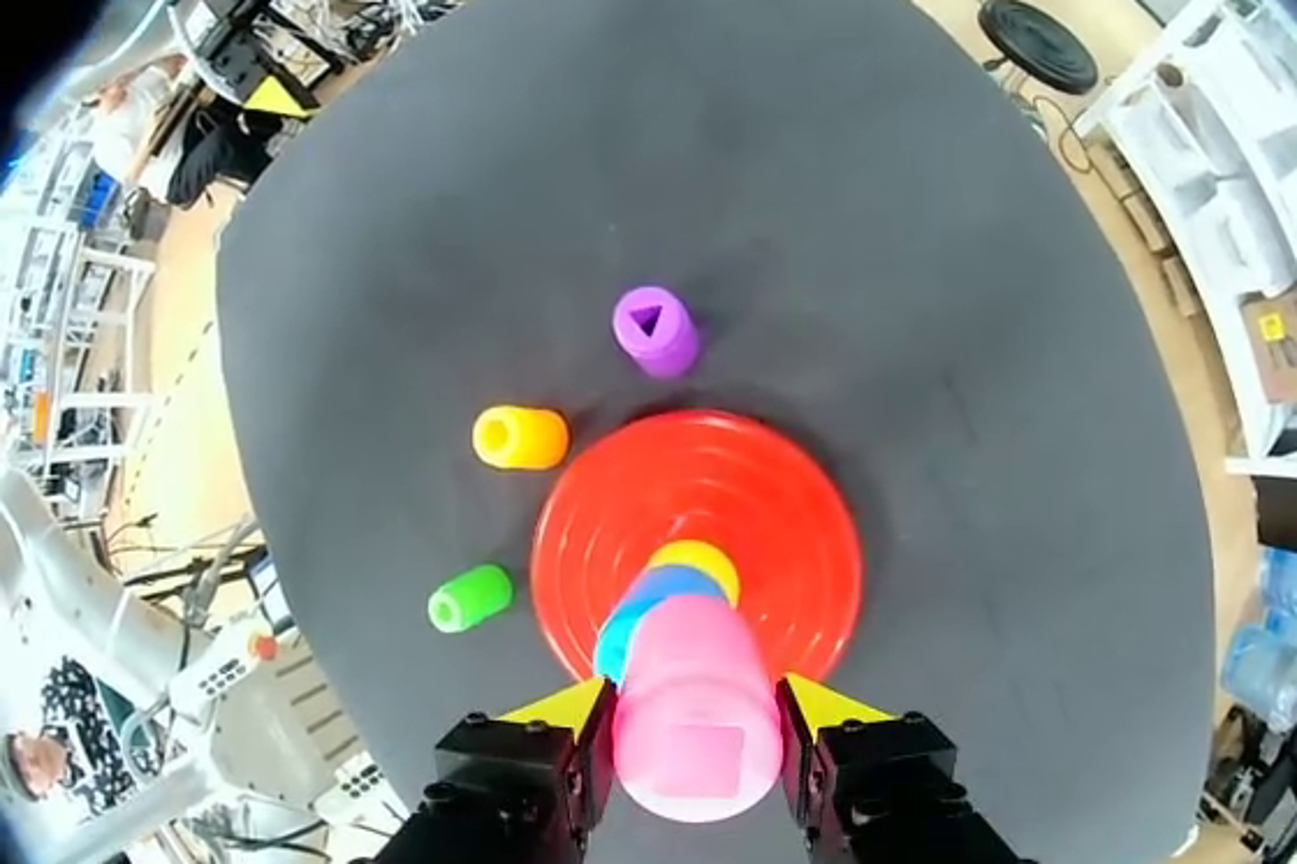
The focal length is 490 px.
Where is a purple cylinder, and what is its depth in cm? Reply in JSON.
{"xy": [651, 332], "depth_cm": 20.7}
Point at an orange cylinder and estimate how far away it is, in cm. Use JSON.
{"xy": [519, 436], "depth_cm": 20.5}
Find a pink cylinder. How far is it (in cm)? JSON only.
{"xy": [695, 719], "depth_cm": 7.9}
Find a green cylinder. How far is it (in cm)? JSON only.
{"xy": [471, 596], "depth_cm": 22.7}
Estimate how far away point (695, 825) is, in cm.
26.8
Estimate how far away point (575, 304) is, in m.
0.247
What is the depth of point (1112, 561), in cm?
23.2
